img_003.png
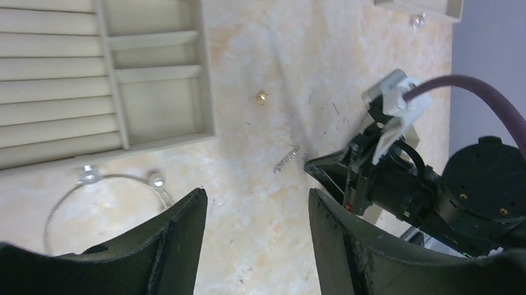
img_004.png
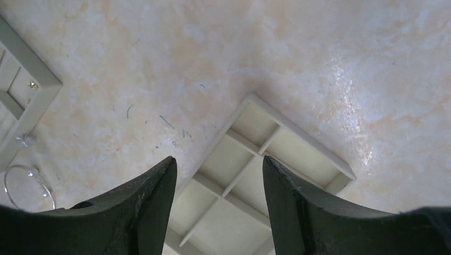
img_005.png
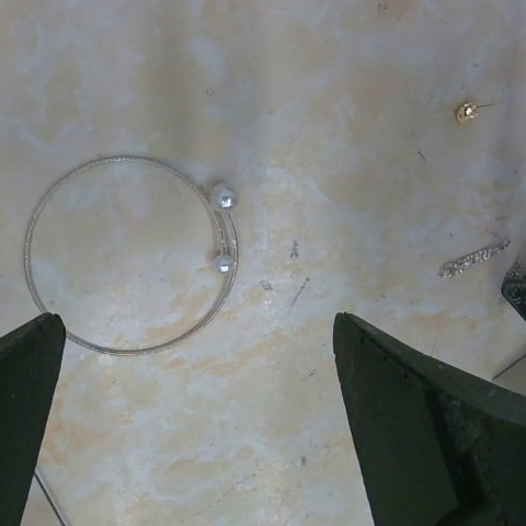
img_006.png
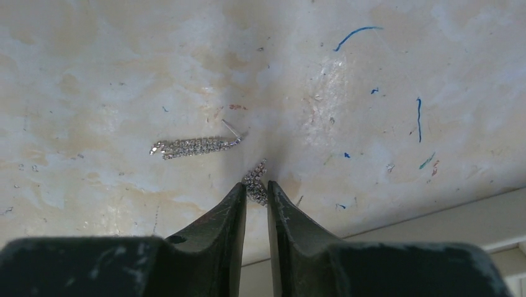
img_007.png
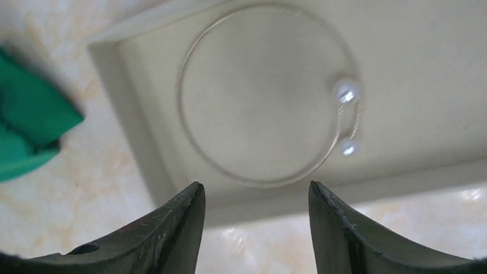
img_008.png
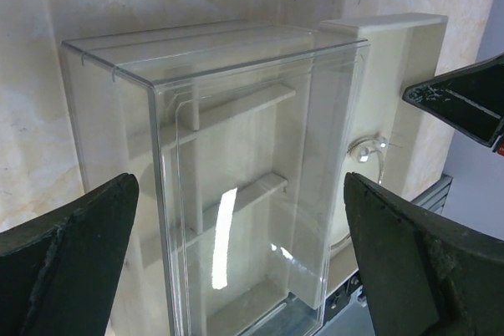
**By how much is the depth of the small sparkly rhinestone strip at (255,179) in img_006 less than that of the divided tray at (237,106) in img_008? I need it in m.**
0.076 m

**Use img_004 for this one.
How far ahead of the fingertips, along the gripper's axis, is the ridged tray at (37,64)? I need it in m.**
0.179 m

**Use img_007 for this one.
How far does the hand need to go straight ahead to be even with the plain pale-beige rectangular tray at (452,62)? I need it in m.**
0.057 m

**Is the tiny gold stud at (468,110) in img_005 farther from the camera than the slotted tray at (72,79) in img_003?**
yep

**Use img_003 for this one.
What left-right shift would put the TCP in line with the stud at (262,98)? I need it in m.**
0.006 m to the right

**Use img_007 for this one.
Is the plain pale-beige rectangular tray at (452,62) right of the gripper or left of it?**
right

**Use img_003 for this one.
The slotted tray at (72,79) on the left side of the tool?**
yep

